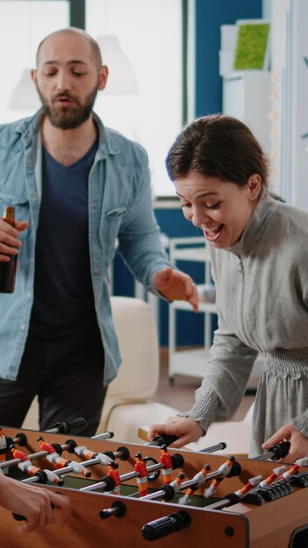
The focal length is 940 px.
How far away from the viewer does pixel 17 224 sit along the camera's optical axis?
8.55ft

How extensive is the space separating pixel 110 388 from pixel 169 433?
62.8 inches

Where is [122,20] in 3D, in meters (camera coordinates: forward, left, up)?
(7.24, 0.25, 1.96)

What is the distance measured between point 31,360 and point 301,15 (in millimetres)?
3749

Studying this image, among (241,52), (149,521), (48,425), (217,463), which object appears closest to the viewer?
(149,521)

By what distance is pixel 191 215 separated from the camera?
195 cm

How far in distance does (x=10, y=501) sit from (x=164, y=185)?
6.04m

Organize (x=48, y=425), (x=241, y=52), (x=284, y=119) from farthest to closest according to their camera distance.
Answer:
(x=241, y=52) → (x=284, y=119) → (x=48, y=425)

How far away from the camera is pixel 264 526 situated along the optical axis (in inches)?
61.1

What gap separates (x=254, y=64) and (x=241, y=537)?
5.80m

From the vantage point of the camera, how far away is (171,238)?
7316 millimetres

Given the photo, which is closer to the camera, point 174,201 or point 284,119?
point 284,119

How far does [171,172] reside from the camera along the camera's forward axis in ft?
6.49

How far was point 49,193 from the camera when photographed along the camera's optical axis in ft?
8.96

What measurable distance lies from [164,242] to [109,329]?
367 cm

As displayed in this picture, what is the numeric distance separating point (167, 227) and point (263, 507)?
5829 mm

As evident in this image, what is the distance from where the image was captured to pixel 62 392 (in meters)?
2.71

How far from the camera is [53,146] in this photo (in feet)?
9.11

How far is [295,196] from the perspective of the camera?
5.83m

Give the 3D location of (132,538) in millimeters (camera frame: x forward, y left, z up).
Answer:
(1579, 36, -446)

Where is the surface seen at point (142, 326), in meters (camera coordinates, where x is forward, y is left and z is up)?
(3.77, 0.05, -0.21)

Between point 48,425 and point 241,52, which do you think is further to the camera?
point 241,52

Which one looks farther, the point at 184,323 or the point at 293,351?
the point at 184,323
